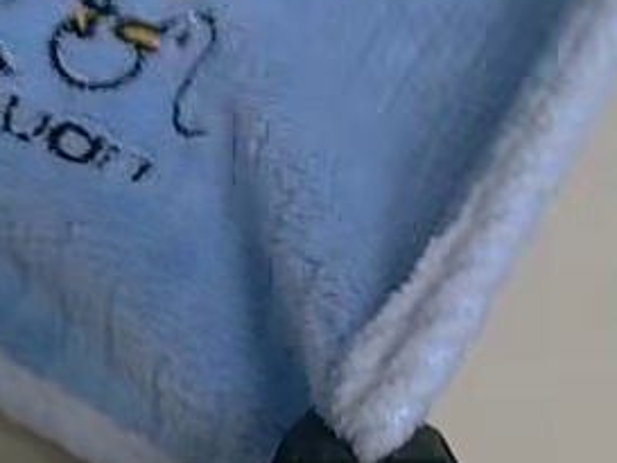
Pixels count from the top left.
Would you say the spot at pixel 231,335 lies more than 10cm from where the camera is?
yes
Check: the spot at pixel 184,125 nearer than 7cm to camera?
no
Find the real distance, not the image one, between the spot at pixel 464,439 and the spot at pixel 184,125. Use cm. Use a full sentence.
The spot at pixel 464,439 and the spot at pixel 184,125 sit about 9.0cm from each other.
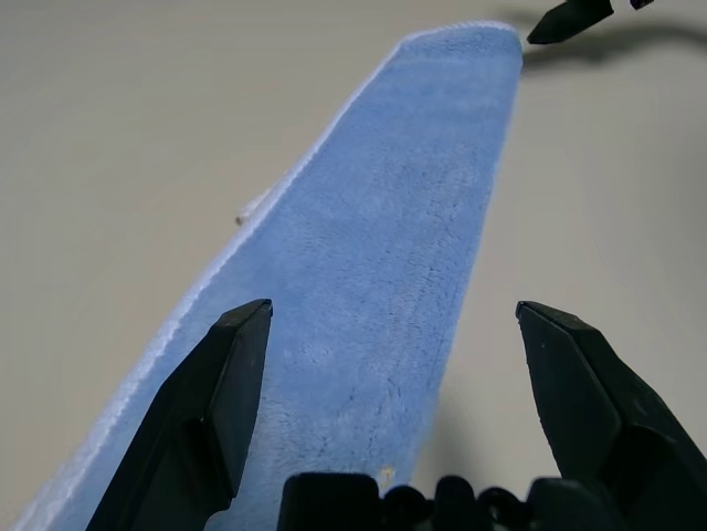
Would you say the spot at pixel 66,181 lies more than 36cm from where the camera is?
no
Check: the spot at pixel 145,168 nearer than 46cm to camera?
yes
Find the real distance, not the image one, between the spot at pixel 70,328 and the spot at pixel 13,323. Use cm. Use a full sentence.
The spot at pixel 70,328 and the spot at pixel 13,323 sit about 2.6cm from each other.
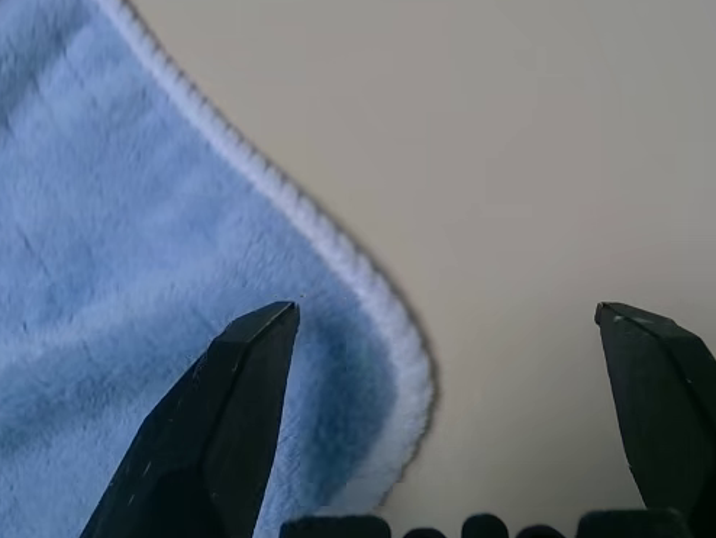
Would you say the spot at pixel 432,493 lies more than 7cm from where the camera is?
yes
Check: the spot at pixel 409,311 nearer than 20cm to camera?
yes
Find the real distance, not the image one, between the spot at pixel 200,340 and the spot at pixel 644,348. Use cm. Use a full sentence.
The spot at pixel 200,340 and the spot at pixel 644,348 sit about 10.7cm from each other.
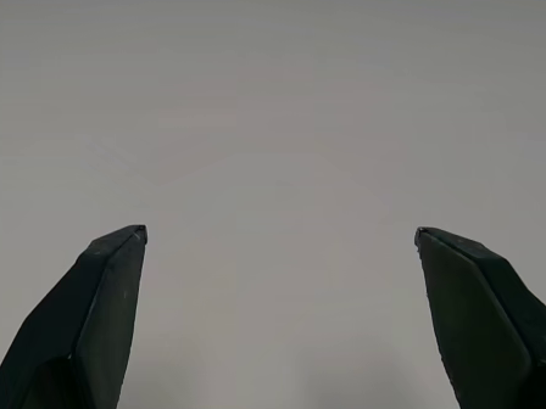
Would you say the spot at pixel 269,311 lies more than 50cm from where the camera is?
no
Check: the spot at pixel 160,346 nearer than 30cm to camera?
yes
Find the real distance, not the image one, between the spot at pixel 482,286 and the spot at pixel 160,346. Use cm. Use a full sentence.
The spot at pixel 482,286 and the spot at pixel 160,346 sit about 15.0cm from each other.
